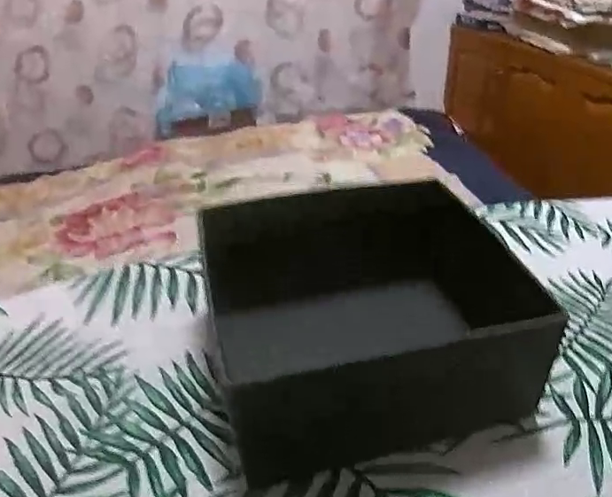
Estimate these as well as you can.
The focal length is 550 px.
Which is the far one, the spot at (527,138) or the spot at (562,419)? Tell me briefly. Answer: The spot at (527,138).
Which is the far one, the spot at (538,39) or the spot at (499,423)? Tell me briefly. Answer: The spot at (538,39).
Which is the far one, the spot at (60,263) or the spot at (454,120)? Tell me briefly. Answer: The spot at (454,120).
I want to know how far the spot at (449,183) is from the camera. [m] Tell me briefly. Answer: Roughly 1.16 m from the viewpoint.
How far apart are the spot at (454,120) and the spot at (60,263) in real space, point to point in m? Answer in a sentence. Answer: It comes to 1.77 m.
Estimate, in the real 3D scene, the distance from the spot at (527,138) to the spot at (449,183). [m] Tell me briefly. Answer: Close to 0.81 m.
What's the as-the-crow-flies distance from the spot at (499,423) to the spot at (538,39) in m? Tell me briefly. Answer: Around 1.80 m, point to point.
